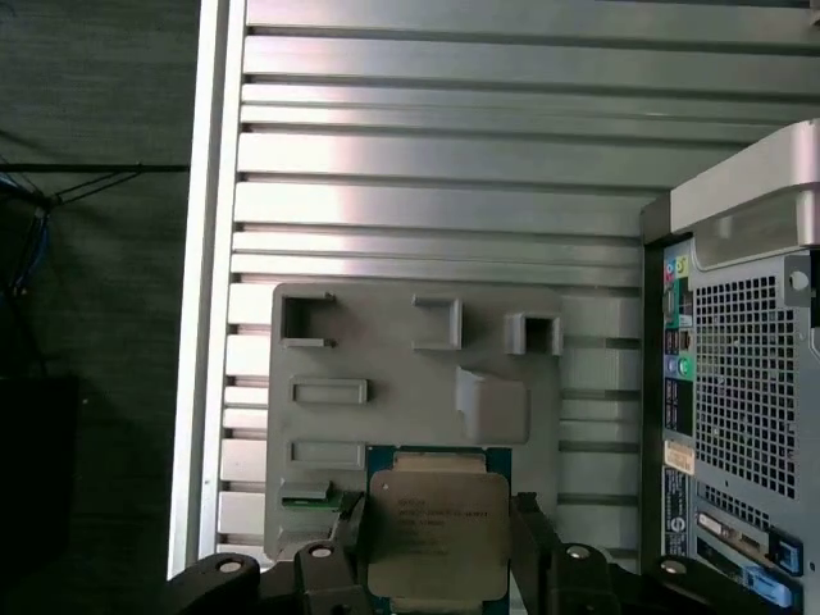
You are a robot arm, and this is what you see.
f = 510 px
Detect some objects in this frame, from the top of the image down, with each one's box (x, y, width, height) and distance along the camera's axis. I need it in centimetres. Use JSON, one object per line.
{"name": "gray plastic block", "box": [274, 288, 62, 59], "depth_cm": 37.1}
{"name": "gray plastic block", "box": [411, 295, 52, 56], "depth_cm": 35.0}
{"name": "gray plastic block", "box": [505, 313, 57, 43], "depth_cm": 34.4}
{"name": "gray plastic block", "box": [455, 368, 74, 77], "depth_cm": 24.2}
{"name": "gray plastic block", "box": [290, 377, 78, 28], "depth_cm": 37.3}
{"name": "gray plastic block", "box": [279, 480, 53, 21], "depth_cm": 35.5}

